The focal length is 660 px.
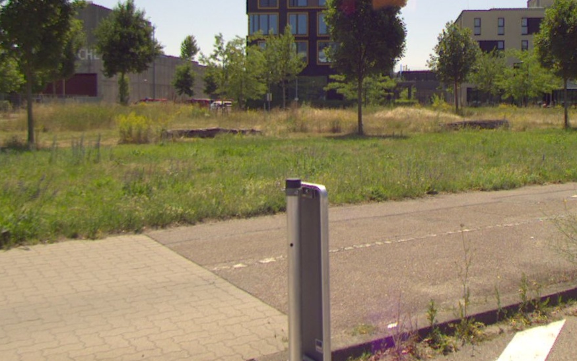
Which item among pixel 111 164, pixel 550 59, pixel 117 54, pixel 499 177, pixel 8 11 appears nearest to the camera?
pixel 499 177

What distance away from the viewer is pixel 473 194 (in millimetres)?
9295

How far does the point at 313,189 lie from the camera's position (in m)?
8.56

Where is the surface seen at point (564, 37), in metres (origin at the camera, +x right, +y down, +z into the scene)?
(13.43, -6.62, 30.45)

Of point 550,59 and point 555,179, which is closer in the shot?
point 555,179

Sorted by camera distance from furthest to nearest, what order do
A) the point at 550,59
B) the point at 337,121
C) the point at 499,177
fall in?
the point at 550,59
the point at 337,121
the point at 499,177

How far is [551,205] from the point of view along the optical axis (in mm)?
8383

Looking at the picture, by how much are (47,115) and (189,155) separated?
683 inches

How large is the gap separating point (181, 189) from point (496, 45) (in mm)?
68729

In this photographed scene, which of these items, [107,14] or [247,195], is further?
[107,14]

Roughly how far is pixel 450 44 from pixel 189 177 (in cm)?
3740

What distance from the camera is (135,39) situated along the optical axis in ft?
176

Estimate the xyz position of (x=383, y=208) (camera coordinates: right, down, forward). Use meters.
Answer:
(1.21, 0.34, 8.31)

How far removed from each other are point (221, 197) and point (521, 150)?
10403 millimetres

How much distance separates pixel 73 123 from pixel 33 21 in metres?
7.53

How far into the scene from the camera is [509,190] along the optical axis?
9.52 m

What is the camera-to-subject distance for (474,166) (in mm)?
12388

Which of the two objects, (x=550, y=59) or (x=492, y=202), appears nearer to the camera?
(x=492, y=202)

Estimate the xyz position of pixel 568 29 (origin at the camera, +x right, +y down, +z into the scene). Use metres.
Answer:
(13.64, -7.03, 30.39)

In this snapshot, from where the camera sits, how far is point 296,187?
883 cm

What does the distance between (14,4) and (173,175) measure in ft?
36.9

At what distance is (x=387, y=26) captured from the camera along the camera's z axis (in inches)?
998

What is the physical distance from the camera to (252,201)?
8.12 meters
